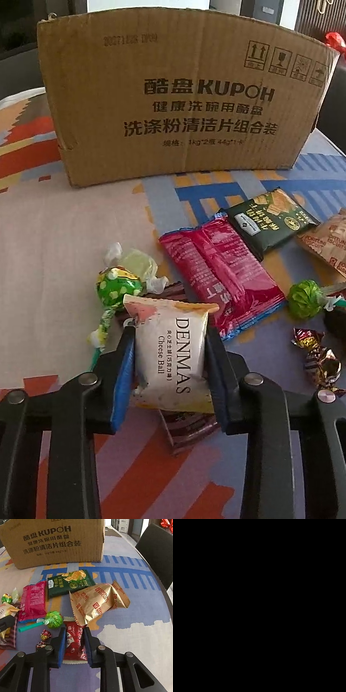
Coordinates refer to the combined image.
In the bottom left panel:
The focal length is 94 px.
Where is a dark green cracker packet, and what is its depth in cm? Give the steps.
Location: (69, 583)
Edges: (47, 588), (91, 577)
Span in pixels = sqrt((91 - 47)^2 + (588 - 577)^2) = 45 px
Actual span ≈ 8.2 cm
Depth = focal length * actual span / span in pixels = 94 * 8.2 / 45 = 17.1 cm
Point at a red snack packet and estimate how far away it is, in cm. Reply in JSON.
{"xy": [74, 641], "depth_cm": 10.6}
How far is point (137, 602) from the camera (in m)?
0.138
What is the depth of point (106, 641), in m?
0.115
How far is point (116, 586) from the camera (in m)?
0.133
